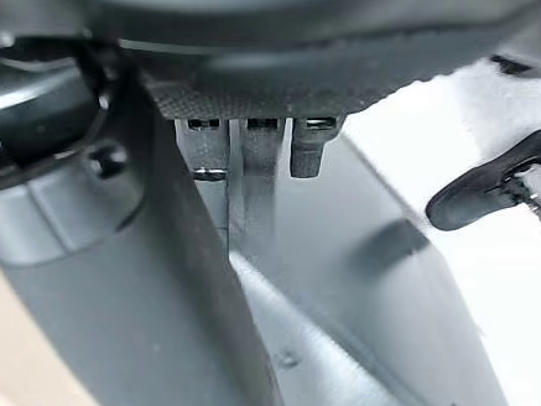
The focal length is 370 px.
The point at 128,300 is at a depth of 6.3 cm.
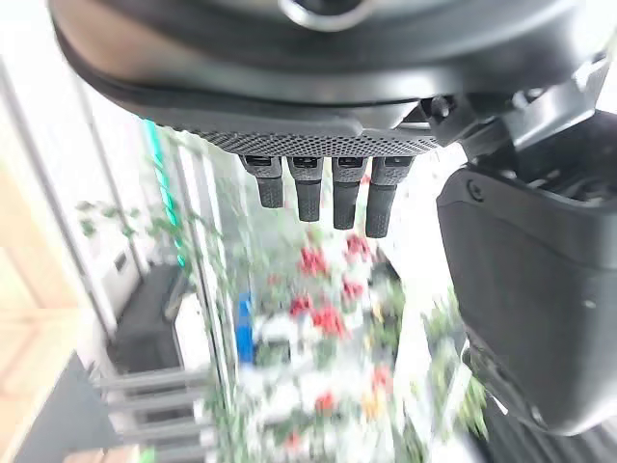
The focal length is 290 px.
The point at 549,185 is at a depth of 6.3 cm.
